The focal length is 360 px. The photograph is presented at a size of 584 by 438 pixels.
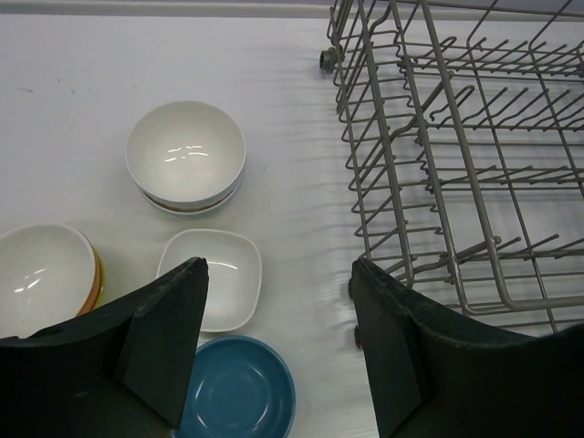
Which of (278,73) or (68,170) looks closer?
(68,170)

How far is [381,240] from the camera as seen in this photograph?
37.3 centimetres

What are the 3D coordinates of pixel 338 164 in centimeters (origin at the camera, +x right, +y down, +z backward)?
(5.8, -7.8, -47.1)

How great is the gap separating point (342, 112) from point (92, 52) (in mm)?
349

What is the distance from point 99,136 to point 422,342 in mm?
473

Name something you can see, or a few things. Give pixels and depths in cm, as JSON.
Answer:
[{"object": "blue bowl", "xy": [239, 388], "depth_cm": 35.3}]

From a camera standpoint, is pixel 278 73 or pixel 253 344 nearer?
pixel 253 344

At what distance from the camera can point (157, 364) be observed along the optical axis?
94 millimetres

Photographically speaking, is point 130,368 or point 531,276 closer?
point 130,368

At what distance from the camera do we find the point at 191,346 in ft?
0.410

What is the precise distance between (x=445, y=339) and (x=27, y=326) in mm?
399

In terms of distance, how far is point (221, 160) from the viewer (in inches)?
15.18

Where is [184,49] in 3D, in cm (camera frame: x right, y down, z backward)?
(-15.6, -24.8, -50.4)

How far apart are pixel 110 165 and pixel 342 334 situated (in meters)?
0.336

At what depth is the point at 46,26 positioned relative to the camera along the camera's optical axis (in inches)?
19.06

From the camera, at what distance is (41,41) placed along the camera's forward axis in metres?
0.474

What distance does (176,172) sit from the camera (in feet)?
1.227

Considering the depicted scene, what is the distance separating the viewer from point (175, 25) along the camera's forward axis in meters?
0.518
